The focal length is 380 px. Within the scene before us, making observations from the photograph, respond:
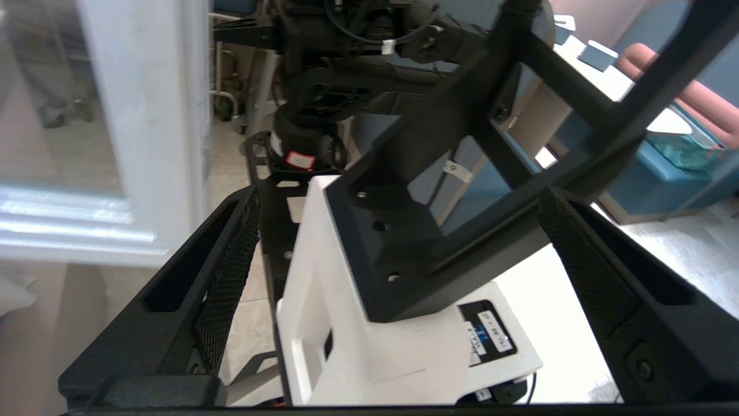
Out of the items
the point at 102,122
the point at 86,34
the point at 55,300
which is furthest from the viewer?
the point at 55,300

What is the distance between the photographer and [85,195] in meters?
0.341

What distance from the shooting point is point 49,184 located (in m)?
0.332

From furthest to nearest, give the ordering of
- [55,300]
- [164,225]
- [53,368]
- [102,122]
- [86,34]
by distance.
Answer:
[55,300] → [53,368] → [164,225] → [102,122] → [86,34]

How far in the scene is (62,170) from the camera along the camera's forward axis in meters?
0.322

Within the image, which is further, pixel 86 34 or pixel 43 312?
pixel 43 312

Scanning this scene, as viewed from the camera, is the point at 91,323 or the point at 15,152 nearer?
the point at 15,152

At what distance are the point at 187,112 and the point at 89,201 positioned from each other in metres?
0.174

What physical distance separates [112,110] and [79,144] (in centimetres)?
7.4

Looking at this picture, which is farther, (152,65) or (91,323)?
(91,323)

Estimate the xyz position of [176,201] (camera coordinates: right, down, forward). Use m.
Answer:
(-0.163, -0.009, 0.315)

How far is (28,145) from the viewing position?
302mm

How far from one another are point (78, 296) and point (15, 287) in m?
0.148

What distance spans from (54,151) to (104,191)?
0.050m

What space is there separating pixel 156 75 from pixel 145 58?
1.1cm

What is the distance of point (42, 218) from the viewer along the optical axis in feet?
1.091

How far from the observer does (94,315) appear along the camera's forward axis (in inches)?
36.40

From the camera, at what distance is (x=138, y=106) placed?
24.9 centimetres

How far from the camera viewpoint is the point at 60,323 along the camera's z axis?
797 mm

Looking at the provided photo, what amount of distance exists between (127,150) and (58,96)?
0.058m

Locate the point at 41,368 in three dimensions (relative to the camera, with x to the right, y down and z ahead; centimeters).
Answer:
(-64.7, 30.7, 73.1)

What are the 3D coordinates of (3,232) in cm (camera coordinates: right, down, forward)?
(-32.2, 1.8, 32.6)

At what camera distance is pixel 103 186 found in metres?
0.337
